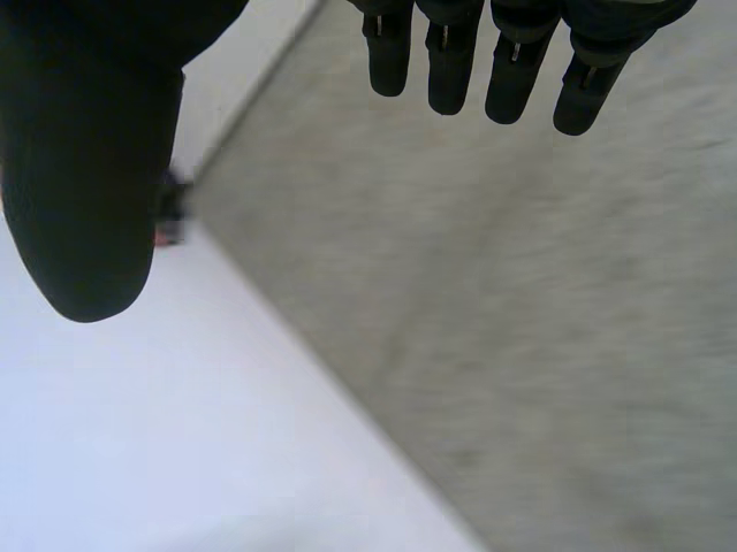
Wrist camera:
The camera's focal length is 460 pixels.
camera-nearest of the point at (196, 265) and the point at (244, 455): The point at (244, 455)
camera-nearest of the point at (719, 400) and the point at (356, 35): The point at (719, 400)
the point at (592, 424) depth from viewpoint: 55.2 centimeters
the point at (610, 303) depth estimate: 57.1 centimeters
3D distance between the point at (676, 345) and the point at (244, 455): 49.8 centimeters
